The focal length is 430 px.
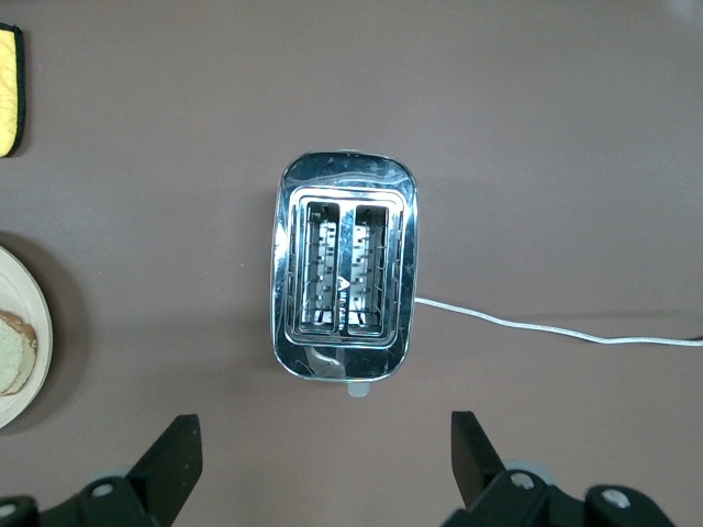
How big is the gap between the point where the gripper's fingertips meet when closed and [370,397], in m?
0.499

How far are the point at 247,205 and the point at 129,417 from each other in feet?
1.191

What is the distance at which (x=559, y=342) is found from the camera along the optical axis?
647mm

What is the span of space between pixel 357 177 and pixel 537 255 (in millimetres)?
346

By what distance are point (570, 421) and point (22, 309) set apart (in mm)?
822

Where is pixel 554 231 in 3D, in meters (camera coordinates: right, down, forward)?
(0.303, -0.052, 0.641)

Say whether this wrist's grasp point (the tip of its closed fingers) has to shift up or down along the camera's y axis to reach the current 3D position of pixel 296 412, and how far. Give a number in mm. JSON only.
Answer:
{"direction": "down", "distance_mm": 162}

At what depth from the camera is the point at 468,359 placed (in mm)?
644

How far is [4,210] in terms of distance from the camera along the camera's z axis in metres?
0.613

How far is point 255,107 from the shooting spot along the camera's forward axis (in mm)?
620

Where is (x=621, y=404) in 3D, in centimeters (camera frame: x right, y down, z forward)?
(41.5, 21.7, 65.5)

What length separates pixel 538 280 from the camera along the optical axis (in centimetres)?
64.3

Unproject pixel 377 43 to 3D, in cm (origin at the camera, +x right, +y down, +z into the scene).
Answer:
(3.4, -32.7, 62.3)

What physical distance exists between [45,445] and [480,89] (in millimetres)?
837

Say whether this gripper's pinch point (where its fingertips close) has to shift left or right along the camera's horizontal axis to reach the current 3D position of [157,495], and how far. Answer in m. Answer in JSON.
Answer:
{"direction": "left", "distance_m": 0.044}

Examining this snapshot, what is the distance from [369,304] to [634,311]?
1.393 ft

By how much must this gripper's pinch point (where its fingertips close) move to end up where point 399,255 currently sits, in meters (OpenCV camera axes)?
(0.059, -0.070, 0.295)

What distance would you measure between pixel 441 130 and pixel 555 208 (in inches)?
8.25

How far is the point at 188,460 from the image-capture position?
0.140 metres

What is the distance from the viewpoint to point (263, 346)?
633 millimetres

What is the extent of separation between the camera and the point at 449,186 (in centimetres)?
63.3

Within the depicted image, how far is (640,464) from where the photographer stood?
0.659 meters
